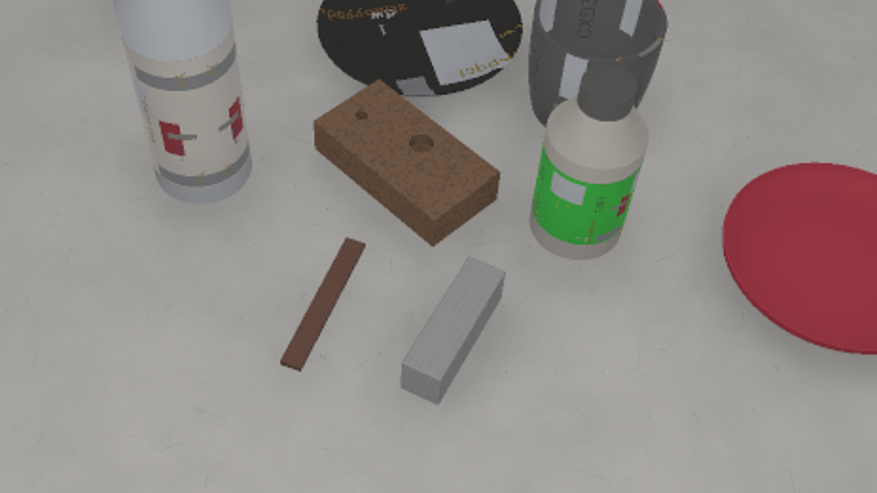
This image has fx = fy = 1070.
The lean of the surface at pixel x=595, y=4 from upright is 2°.
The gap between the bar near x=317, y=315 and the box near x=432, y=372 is 0.056 m.
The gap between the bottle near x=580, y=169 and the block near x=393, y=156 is 0.023 m.
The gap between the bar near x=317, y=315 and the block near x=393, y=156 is 0.030 m.
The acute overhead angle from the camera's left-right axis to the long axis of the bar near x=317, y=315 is 70°.
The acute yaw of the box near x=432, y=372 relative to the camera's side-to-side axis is 63°.
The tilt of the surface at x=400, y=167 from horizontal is 0°.
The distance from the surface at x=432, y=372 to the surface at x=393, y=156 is 0.158 m.
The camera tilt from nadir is 38°.
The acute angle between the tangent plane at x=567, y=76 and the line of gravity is 1°.
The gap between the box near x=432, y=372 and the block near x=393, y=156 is 0.033 m.
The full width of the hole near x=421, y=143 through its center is 0.015 m.
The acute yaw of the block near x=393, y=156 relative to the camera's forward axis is 48°.
